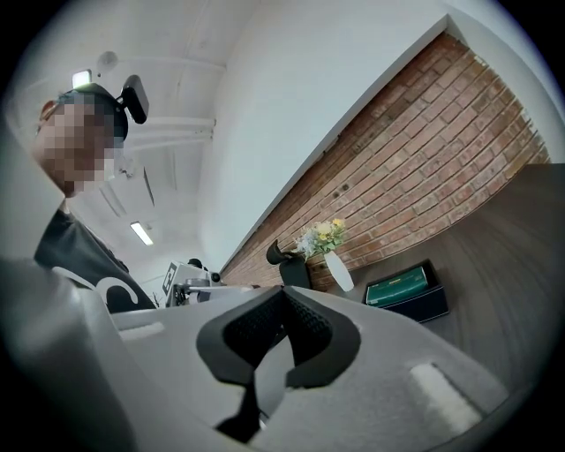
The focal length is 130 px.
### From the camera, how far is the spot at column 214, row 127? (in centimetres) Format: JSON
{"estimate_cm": 142.7}

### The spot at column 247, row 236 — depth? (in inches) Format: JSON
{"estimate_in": 55.8}

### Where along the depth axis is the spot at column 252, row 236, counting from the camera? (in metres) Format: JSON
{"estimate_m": 1.571}

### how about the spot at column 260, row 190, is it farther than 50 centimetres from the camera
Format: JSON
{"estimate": true}

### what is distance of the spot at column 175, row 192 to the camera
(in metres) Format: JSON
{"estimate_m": 2.334}

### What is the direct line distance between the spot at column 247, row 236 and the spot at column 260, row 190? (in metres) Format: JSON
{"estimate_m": 0.605}

